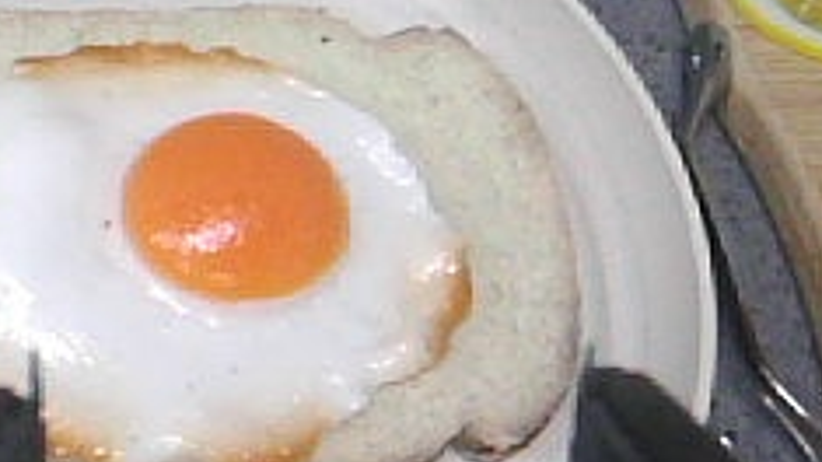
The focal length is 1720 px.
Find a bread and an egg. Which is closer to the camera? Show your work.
Bread: pixel (428, 85), depth ≈ 34.9 cm
Egg: pixel (211, 250), depth ≈ 30.9 cm
Depths: 30.9 < 34.9
Closer to the camera: egg
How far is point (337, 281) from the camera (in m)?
0.314
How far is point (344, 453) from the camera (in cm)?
30.2
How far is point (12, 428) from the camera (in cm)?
10.4
